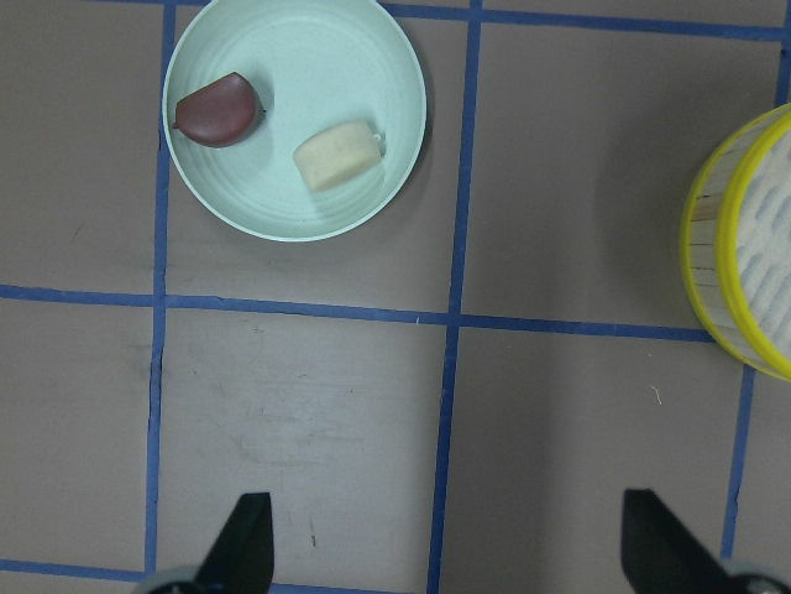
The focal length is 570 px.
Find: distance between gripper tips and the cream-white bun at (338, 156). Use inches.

12.3 inches

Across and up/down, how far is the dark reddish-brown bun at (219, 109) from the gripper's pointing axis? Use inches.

left by 5.6 inches, then up by 6.6 inches

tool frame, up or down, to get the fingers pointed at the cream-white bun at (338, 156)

up

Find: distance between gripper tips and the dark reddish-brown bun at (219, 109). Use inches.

13.9 inches

